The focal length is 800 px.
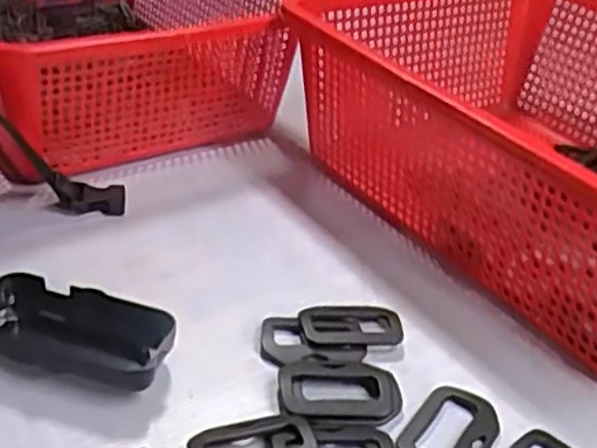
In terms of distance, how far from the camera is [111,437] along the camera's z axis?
39.5 cm

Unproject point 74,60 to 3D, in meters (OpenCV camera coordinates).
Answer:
(-0.146, -0.106, 0.528)

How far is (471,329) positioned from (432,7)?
0.335 m

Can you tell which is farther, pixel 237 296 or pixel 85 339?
pixel 237 296

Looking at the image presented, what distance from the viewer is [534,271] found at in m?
0.486

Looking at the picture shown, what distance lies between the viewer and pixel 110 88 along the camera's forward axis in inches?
22.35

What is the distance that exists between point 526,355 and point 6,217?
35.7 cm

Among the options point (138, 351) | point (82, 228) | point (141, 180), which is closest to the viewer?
point (138, 351)

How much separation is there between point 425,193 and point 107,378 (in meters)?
0.253

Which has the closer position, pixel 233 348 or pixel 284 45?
pixel 233 348

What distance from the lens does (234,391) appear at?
1.414 feet

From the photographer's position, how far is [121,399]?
413 millimetres

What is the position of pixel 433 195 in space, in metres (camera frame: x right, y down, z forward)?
(0.092, -0.020, 0.545)

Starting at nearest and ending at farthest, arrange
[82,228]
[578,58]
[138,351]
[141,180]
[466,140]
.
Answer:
[138,351] < [466,140] < [82,228] < [141,180] < [578,58]

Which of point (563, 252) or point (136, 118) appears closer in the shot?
point (563, 252)

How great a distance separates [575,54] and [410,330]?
0.410 metres

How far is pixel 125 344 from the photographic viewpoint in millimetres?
437

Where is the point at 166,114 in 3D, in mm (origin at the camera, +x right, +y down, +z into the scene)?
(-101, -84, 621)

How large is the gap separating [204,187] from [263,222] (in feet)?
0.221

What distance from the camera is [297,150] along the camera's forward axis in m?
0.699

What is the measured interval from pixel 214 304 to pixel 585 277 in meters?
0.219

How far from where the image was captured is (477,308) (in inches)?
20.37

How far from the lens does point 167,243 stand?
0.543m
